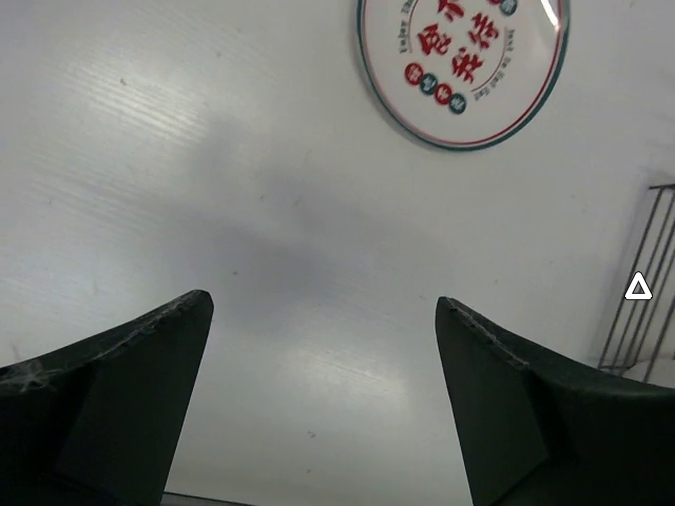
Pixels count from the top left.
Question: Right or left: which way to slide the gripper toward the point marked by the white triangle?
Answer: right

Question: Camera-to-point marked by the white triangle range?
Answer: 17.4 inches

